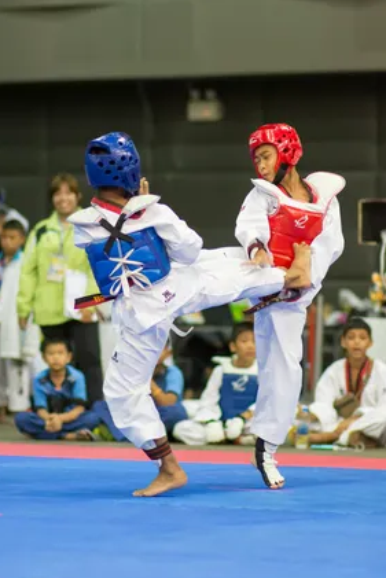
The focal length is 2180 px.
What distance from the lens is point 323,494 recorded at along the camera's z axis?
27.0 feet

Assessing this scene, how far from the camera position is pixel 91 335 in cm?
1270

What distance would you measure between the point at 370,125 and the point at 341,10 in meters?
1.52

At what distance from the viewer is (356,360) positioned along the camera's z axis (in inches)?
464

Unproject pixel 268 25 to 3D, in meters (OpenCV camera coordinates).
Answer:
(0.64, -2.23, 18.33)

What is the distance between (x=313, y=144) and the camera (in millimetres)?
19503

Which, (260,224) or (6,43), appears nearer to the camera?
(260,224)

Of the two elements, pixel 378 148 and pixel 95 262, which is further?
pixel 378 148

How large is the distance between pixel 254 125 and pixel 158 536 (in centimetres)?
1338

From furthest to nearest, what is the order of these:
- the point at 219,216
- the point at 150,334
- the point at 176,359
the point at 219,216, the point at 176,359, the point at 150,334

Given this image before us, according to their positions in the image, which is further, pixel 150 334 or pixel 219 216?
pixel 219 216

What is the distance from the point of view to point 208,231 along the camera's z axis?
19992 mm

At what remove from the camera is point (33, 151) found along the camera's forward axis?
20.6 m

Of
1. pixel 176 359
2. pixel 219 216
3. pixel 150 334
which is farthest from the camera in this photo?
pixel 219 216

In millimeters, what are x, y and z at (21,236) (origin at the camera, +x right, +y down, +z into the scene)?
(-1188, -361, 15057)

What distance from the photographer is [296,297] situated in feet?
27.6

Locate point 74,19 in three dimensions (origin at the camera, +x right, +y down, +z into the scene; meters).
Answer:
(-1.03, -2.35, 18.98)

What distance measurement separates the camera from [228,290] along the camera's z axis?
26.5 feet

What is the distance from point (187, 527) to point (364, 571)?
1.28 m

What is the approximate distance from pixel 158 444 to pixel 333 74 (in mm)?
11317

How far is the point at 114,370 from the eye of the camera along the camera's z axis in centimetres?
795

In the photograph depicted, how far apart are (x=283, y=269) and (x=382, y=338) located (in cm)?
616

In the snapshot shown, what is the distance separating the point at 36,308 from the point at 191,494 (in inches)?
189
